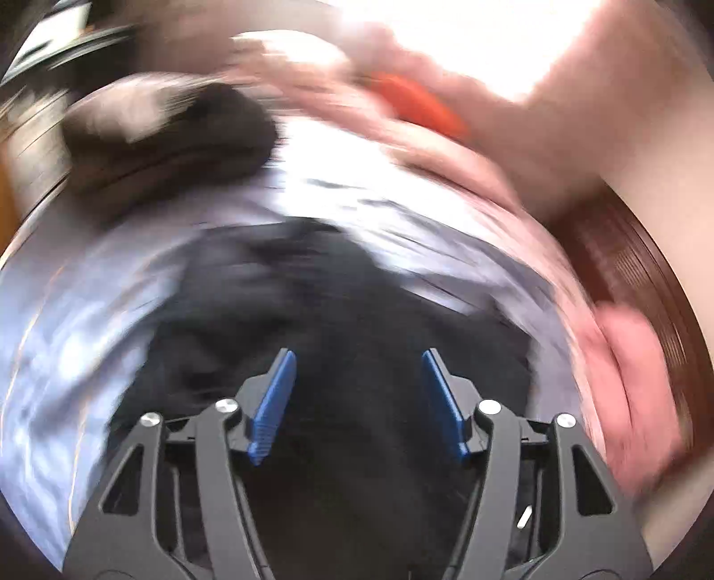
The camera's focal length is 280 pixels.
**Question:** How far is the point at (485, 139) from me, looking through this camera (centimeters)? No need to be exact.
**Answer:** approx. 113 cm

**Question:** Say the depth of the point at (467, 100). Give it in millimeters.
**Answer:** approx. 985 mm

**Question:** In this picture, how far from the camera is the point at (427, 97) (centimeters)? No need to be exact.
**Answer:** approx. 99 cm

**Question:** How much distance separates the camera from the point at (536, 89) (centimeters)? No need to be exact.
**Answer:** approx. 84 cm

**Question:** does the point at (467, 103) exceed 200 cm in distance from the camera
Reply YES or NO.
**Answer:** NO

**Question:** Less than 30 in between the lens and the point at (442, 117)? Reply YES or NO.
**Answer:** NO

